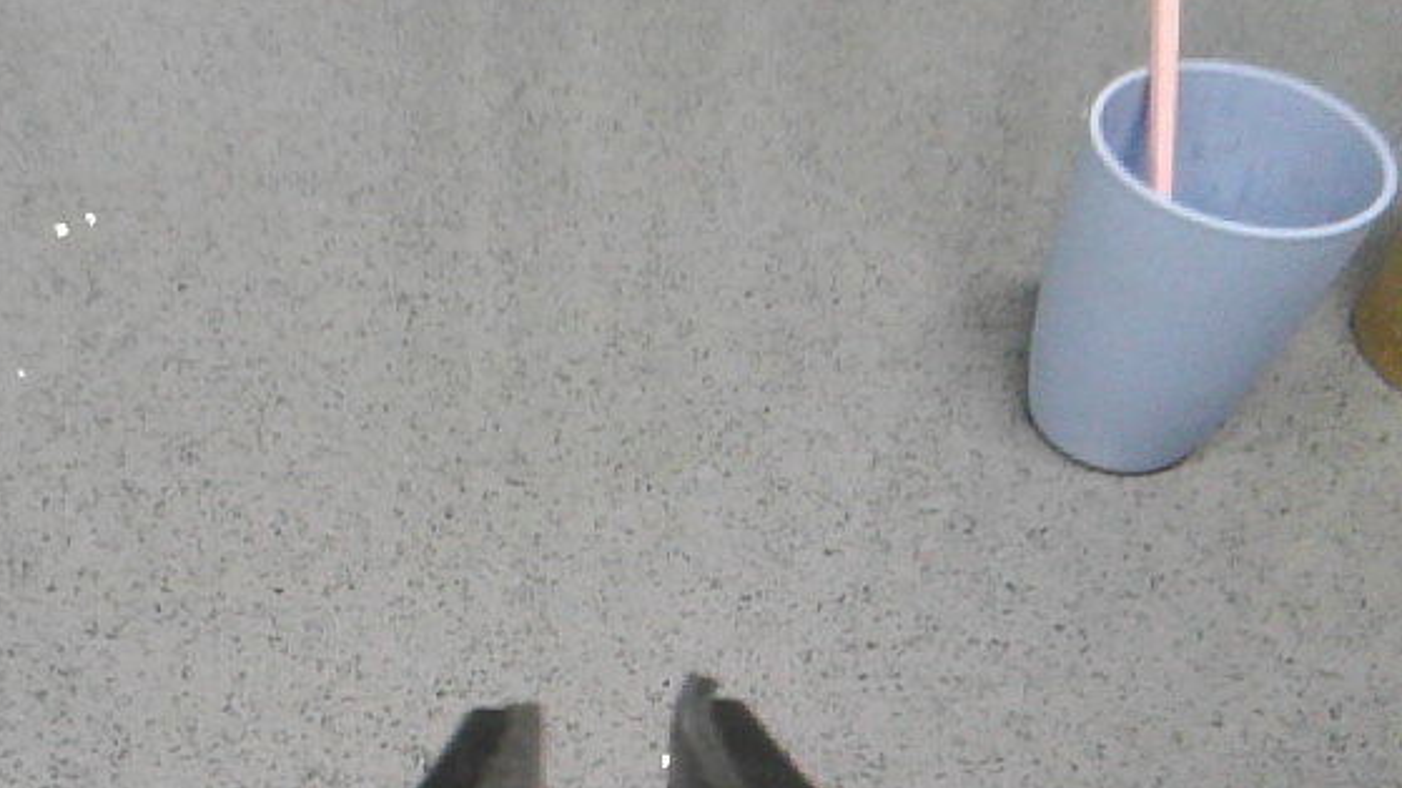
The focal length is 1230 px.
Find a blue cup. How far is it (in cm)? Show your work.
Position in the image: (1172, 299)
Opposite edges: (1074, 180), (1287, 339)
Span in the image = sqrt((1287 - 1074)^2 + (339 - 180)^2) = 266 px
Actual span ≈ 7.3 cm
Depth = focal length * actual span / span in the image = 1230 * 7.3 / 266 = 33.8 cm
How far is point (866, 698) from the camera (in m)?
0.341
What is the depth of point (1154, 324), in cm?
33.7
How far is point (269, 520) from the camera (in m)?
0.377
